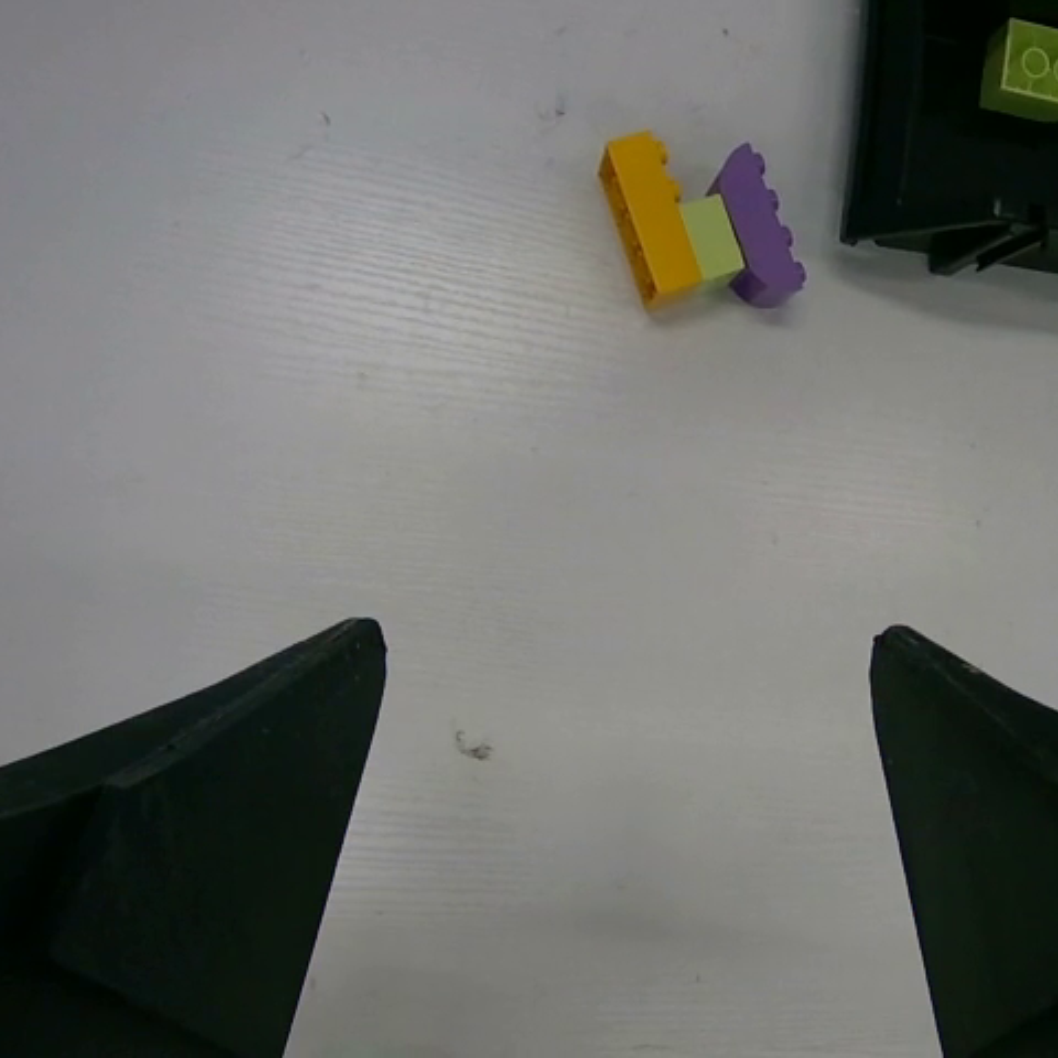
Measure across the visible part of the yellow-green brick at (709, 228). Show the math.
Actual span ≈ 3.4 cm
Edges: (700, 198), (727, 280)
Span in pixels = √((727 − 700)² + (280 − 198)²) = 86 px
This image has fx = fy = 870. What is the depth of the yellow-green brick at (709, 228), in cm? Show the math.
Depth = focal length × actual span ÷ span in pixels = 870 × 3.4 ÷ 86 = 34.4 cm
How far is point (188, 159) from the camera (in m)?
0.340
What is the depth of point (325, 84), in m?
0.348
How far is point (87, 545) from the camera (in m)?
0.338
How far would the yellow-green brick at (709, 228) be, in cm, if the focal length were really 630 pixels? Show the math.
Depth = focal length × actual span ÷ span in pixels = 630 × 3.4 ÷ 86 = 24.9 cm
